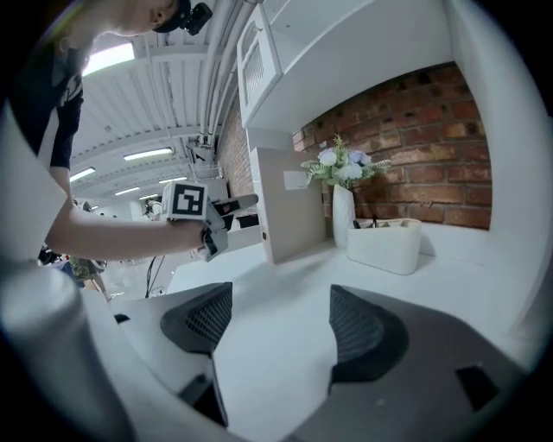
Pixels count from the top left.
**If I'm looking through this camera, how far away is the spot at pixel (277, 251)?**
373 mm

**Looking at this photo, is the spot at pixel (345, 299) farther from the camera than the spot at pixel (189, 287)? True or false?**
false

**Is the separation between the spot at pixel (172, 224) and the camera under 400 mm? True or false?**
true

**For the spot at pixel (355, 205) and the spot at pixel (346, 211), which is farther from the camera?**
the spot at pixel (355, 205)

**Tell me the distance from the viewpoint to the spot at pixel (284, 317).**
181 mm

